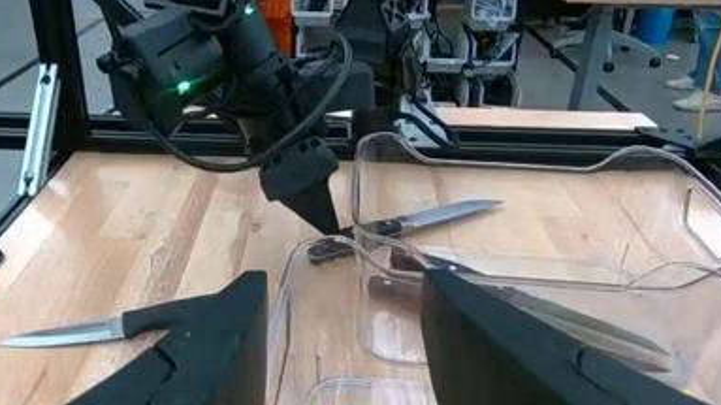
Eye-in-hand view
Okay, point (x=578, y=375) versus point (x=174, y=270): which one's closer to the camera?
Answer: point (x=578, y=375)
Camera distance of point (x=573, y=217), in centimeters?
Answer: around 63.2 cm
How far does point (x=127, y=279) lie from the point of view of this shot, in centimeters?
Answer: around 49.5 cm
